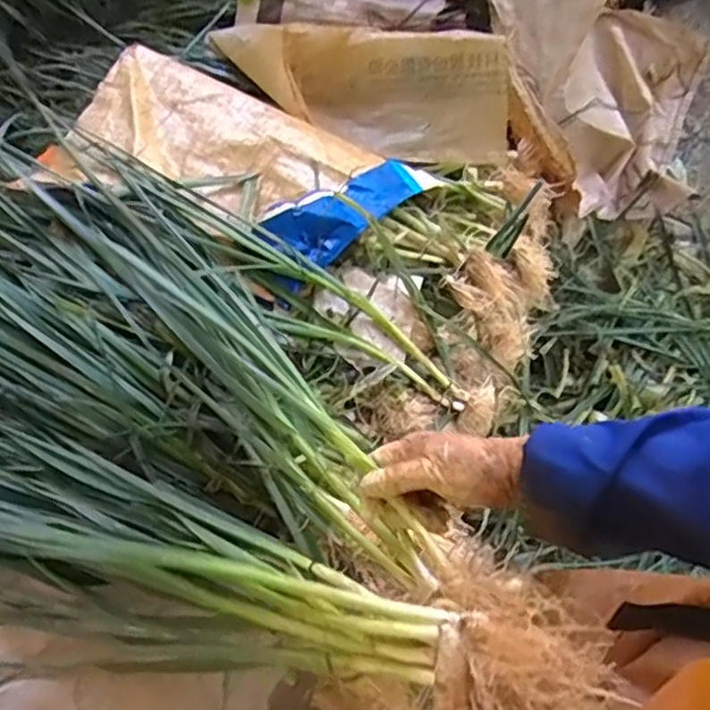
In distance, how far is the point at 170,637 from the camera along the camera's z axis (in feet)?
1.983

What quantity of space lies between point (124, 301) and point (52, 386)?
122 millimetres

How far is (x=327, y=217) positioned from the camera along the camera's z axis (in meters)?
0.810

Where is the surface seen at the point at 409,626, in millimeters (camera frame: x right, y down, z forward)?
(38, 189, 473)

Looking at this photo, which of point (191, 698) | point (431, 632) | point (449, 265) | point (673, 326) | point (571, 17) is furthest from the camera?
point (673, 326)

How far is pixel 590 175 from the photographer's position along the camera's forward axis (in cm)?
139.5

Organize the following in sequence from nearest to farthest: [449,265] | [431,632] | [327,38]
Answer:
[431,632]
[449,265]
[327,38]

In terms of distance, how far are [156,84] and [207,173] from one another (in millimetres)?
168

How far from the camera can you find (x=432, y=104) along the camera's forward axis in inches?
40.94

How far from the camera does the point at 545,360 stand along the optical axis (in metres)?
1.282

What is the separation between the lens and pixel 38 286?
2.638ft

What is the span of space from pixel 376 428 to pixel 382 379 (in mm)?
58

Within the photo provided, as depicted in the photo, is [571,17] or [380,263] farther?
[571,17]

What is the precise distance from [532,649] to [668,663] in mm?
110

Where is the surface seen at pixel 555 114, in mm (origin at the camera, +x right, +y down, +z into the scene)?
(392, -471, 1325)

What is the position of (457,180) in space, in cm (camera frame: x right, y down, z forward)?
(15.1, -25.8, 100.1)

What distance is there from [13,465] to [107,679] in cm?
25.1

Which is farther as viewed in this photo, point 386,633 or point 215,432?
point 215,432

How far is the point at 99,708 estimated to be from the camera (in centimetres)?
68.2

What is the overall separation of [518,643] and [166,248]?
575 mm

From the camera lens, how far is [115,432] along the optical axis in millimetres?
716

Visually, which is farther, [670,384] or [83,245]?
[670,384]

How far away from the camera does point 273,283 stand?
0.793m
